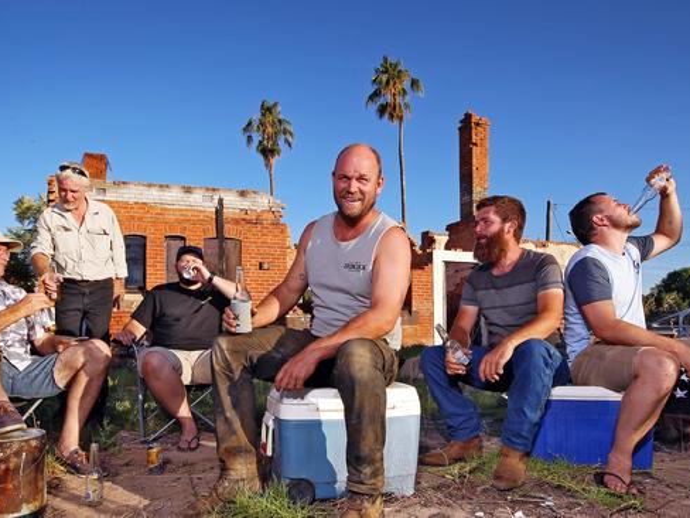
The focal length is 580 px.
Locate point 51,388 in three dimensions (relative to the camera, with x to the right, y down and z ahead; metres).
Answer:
(-1.63, 0.72, 3.19)

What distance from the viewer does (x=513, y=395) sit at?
2829 millimetres

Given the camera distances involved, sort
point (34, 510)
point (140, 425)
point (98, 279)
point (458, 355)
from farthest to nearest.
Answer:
point (98, 279)
point (140, 425)
point (458, 355)
point (34, 510)

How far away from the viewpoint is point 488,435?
160 inches

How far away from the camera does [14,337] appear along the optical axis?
3440mm

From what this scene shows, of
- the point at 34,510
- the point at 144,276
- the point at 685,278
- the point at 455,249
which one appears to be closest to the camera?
the point at 34,510

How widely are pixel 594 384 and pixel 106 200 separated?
11.4 meters

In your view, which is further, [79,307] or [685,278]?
[685,278]

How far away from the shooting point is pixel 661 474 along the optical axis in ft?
10.3

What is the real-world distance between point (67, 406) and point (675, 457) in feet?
11.7

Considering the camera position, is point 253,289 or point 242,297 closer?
point 242,297

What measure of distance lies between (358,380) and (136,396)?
4.13 metres

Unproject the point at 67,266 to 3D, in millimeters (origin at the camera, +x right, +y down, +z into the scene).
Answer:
(-2181, 61, 4501)

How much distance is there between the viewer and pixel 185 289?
174 inches

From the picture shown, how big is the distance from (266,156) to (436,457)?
2752cm

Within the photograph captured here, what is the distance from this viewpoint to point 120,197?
12485 mm

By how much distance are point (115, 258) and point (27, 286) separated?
11.2m

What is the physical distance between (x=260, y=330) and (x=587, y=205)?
2.02m

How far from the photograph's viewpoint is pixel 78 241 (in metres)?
4.54

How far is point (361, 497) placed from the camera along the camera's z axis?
2.24 metres

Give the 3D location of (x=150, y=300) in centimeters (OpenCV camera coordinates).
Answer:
(-147, 32, 435)

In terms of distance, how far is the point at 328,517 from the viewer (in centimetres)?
236

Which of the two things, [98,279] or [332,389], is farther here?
[98,279]
